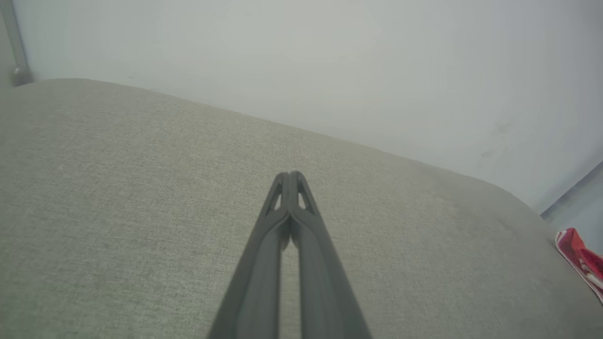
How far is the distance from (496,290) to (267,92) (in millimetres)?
608

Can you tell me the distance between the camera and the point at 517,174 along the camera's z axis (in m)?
0.849

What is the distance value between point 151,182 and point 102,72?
0.586 metres

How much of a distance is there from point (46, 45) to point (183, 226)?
0.746 meters

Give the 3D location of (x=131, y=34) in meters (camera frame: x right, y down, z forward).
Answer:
(-0.419, -0.313, 0.553)

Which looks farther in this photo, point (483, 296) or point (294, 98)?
point (294, 98)

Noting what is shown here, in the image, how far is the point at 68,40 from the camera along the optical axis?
553mm

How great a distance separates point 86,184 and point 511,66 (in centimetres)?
94.5

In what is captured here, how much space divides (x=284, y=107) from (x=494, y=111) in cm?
65.3

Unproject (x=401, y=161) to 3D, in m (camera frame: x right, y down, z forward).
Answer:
(0.214, 0.001, 0.495)

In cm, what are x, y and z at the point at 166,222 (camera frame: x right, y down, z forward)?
(-12.1, 5.5, 20.5)

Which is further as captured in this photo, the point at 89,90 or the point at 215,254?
the point at 89,90

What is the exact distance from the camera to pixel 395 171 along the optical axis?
0.442 metres

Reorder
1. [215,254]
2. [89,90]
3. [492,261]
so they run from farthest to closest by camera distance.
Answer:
[89,90]
[492,261]
[215,254]

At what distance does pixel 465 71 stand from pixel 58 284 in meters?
0.858

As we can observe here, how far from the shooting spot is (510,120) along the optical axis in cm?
72.4

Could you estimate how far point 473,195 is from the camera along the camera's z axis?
471mm

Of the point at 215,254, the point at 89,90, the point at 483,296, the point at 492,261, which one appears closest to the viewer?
the point at 215,254

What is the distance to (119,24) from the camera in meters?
0.540

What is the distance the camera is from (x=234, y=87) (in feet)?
2.071

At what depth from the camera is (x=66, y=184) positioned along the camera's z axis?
0.203 m

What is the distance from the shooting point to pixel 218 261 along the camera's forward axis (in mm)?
194

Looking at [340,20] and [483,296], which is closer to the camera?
[483,296]
